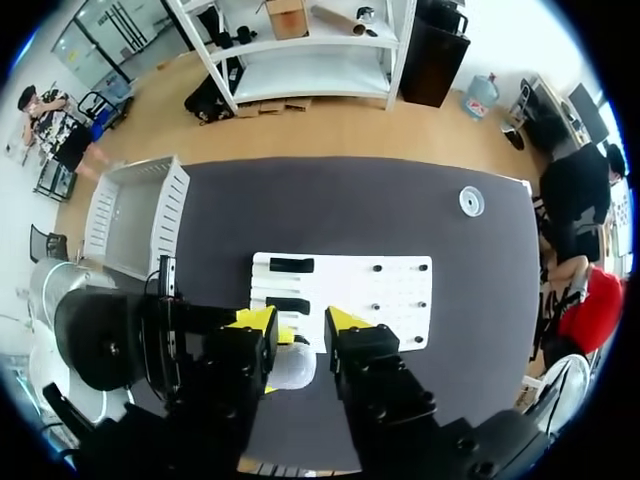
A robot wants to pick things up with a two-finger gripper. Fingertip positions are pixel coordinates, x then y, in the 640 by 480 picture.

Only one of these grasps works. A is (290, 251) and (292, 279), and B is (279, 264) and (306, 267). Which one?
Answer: A

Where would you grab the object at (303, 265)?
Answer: [[292, 279], [293, 252]]

